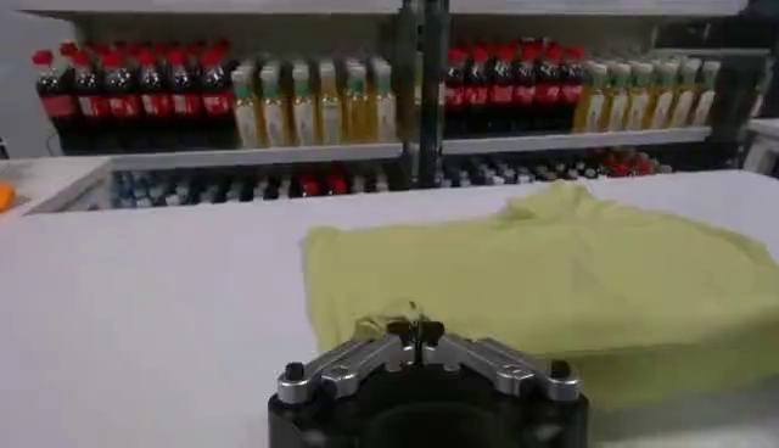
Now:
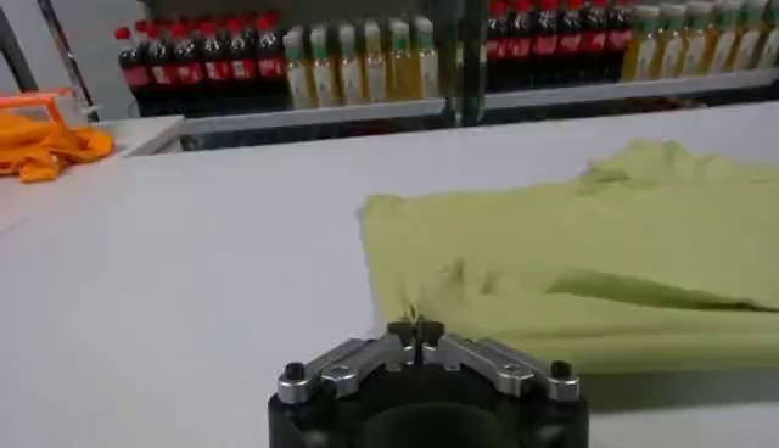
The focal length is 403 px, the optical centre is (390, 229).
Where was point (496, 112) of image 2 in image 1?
[453, 158]
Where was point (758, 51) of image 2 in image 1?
[693, 110]
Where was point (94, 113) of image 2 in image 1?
[2, 150]
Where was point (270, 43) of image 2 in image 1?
[217, 78]
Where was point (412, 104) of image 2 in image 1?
[368, 147]
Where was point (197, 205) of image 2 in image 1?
[104, 292]
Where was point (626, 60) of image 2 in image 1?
[577, 112]
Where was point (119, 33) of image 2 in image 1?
[39, 57]
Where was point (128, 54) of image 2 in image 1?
[49, 81]
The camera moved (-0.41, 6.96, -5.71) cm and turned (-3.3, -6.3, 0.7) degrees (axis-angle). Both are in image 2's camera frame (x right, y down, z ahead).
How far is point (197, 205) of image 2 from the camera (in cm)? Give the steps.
Match in image 1: (104, 292)
Lens distortion: small
With the camera's turn undone = (104, 292) rotated by (3.3, 6.3, -0.7) degrees = (168, 268)
Shift in y = 268 - 205 = 63 px
Pixels from centre = 268 - 229 = 39 px
Depth = (focal length * move down - pixels from centre * move ahead) / shift = (403 * 6.96 - 39 * (-5.71)) / 63 = (2804.88 - (-222.69)) / 63 = 3027.57 / 63 = 48.1 cm
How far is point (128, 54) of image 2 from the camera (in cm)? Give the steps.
Match in image 1: (49, 81)
Lens distortion: small
With the camera's turn undone = (49, 81) rotated by (3.3, 6.3, -0.7) degrees = (111, 71)
Shift in x = 111 - 128 = -17 px
Pixels from centre = 111 - 390 = -279 px
Depth = (focal length * move right - pixels from centre * move ahead) / shift = (403 * (-0.41) - (-279) * (-5.71)) / (-17) = (-165.23 - 1593.09) / (-17) = -1758.32 / (-17) = 103.4 cm
